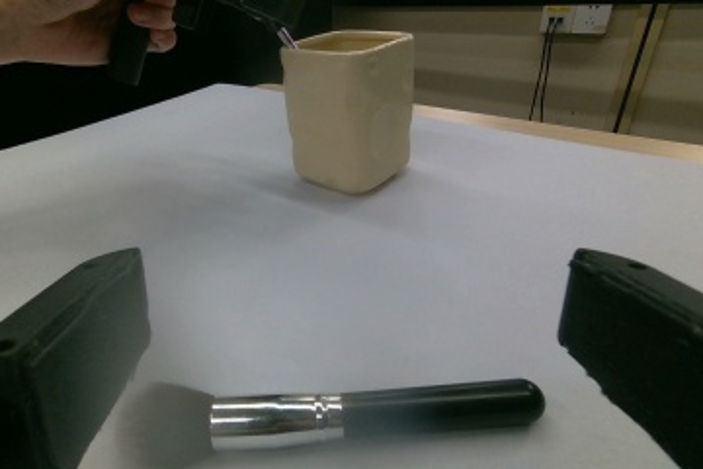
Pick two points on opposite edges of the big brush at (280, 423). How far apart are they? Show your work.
Physical span: about 16.8 cm
Opposite edges: (124, 425), (532, 420)
Span in the image = sqrt((532 - 124)^2 + (425 - 420)^2) = 408 px
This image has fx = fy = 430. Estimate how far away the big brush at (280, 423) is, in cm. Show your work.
Distance = focal length * physical span / span in the image = 430 * 16.8 / 408 = 17.7 cm
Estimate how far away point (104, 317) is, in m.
0.071
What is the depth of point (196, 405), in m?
0.189
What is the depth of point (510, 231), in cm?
28.0
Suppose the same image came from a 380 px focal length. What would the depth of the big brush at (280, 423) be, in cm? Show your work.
Distance = focal length * physical span / span in the image = 380 * 16.8 / 408 = 15.6 cm
